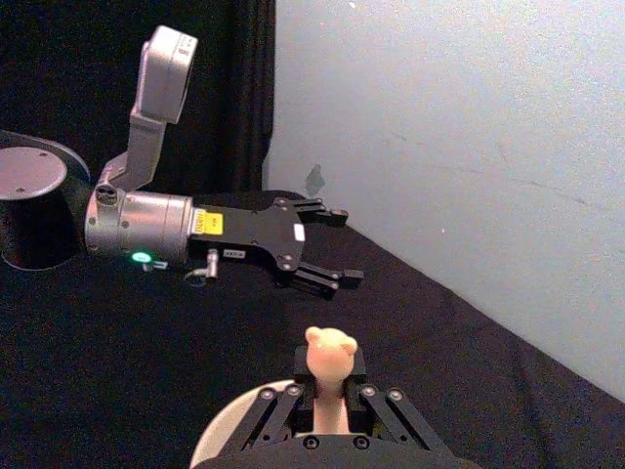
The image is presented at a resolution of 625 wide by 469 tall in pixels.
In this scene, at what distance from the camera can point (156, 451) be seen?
0.917 ft

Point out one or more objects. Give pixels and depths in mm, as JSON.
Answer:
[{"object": "knob", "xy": [329, 353], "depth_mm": 138}]

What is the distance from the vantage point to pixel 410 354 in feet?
1.35

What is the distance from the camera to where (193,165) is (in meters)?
0.93

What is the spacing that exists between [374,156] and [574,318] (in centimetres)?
36.9

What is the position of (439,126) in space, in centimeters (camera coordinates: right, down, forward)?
(18.0, -15.0, 53.2)

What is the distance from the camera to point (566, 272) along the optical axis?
41.8cm

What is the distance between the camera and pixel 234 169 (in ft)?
3.05

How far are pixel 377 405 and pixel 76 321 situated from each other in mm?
378

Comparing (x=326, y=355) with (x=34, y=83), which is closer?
(x=326, y=355)

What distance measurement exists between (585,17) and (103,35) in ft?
2.69

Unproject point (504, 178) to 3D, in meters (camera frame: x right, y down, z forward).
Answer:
(0.235, -0.068, 0.464)

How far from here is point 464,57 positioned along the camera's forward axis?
1.596 ft

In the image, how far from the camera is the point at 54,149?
0.30 metres

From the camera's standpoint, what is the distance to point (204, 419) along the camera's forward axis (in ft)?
1.01

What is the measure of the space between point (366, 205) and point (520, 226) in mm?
275

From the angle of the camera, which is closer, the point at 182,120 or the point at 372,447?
the point at 372,447

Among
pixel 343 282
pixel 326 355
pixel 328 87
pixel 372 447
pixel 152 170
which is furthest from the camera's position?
pixel 328 87
